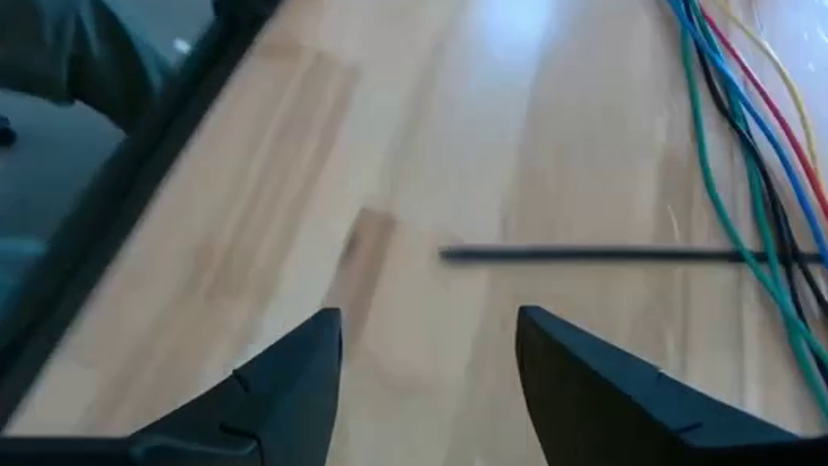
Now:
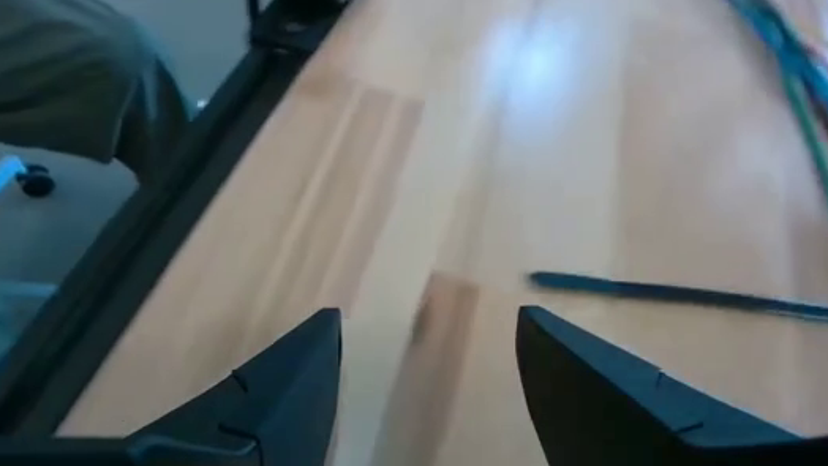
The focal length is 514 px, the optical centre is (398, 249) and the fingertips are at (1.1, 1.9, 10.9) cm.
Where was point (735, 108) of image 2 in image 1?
[635, 72]
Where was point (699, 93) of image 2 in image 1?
[606, 59]
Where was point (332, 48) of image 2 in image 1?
[286, 15]
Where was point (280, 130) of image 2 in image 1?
[237, 92]
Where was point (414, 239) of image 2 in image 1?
[349, 182]
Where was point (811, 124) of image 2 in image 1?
[696, 85]
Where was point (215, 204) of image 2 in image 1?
[184, 158]
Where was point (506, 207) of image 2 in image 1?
[426, 159]
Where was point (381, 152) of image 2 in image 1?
[324, 112]
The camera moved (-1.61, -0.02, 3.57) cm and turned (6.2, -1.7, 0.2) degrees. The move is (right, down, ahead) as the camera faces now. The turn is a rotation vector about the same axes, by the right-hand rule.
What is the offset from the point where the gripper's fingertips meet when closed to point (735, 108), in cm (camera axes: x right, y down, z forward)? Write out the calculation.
Match in image 1: (635, 72)
Lens distortion: small
With the camera's turn undone = (635, 72) rotated by (-6.2, 1.7, -0.2) degrees = (646, 129)
Parallax in x = 646 - 735 = -89 px
Pixels from centre = 646 - 398 = 248 px
Depth = (focal length * move right - pixels from centre * move ahead) / parallax = (514 * (-1.61) - 248 * 3.57) / (-89) = (-827.54 - 885.36) / (-89) = -1712.9 / (-89) = 19.2 cm
Right of the camera ~ 12.8 cm
Down from the camera ~ -5.4 cm
From the fingertips = (right, down, depth) - fingertips = (12.8, -5.4, 19.2) - (1.1, 1.9, 10.9) = (11.7, -7.3, 8.3) cm
Would closing now pinch that exact spot? no
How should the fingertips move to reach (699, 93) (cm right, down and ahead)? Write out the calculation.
Match in image 1: (606, 59)
Lens distortion: small
With the camera's turn undone = (606, 59) rotated by (-6.2, 1.7, -0.2) degrees = (616, 117)
Parallax in x = 616 - 699 = -83 px
Pixels from centre = 616 - 398 = 218 px
Depth = (focal length * move right - pixels from centre * move ahead) / parallax = (514 * (-1.61) - 218 * 3.57) / (-83) = (-827.54 - 778.26) / (-83) = -1605.8 / (-83) = 19.3 cm
Right of the camera = (x - centre x) * depth / focal length = (699 - 398) * 19.3 / 514 = 11.3 cm
Down from the camera = (y - centre y) * depth / focal length = (93 - 249) * 19.3 / 514 = -5.9 cm
From the fingertips = (right, down, depth) - fingertips = (11.3, -5.9, 19.3) - (1.1, 1.9, 10.9) = (10.2, -7.8, 8.4) cm
Would closing now pinch that exact spot? no
